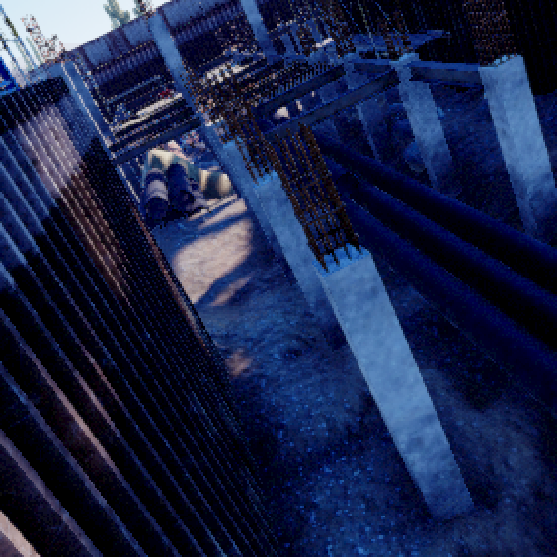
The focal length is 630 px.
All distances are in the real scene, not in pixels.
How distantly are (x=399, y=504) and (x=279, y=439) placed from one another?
110 inches

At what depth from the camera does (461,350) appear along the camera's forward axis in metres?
13.0

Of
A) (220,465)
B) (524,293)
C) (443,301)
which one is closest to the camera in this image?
(220,465)

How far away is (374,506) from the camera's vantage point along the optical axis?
9621mm

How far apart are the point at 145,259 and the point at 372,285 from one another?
4.88 meters

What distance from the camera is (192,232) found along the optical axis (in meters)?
25.3

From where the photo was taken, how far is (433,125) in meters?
17.3

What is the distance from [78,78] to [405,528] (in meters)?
31.0

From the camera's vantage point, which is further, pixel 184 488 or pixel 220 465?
pixel 220 465

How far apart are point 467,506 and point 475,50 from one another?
17692 millimetres

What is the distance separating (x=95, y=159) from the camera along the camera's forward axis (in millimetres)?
11147

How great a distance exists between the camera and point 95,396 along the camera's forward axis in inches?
215

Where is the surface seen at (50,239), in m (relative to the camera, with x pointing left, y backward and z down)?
(2.19, -6.10, -0.37)

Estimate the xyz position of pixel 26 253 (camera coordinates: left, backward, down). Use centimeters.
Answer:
(217, -547, -21)

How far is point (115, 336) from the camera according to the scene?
22.7 feet

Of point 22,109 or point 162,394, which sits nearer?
point 162,394

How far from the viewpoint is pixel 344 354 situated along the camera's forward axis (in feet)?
42.8

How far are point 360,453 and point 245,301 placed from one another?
9.95 meters

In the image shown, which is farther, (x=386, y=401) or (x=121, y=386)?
(x=386, y=401)

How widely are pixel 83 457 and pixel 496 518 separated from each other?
22.5 feet

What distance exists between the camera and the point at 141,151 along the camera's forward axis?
2608cm

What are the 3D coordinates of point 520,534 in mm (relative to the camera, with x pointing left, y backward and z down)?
(-3468, -8913, 3661)

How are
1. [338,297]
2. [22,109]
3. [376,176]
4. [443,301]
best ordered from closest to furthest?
[338,297] < [22,109] < [443,301] < [376,176]
